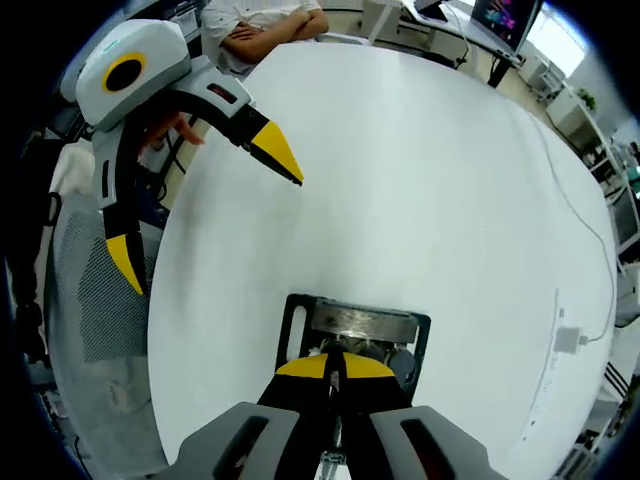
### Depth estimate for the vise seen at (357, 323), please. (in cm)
14.6 cm

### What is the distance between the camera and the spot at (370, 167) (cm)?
21.7 cm

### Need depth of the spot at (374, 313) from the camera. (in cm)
14.9 cm

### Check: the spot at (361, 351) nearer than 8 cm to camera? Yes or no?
no

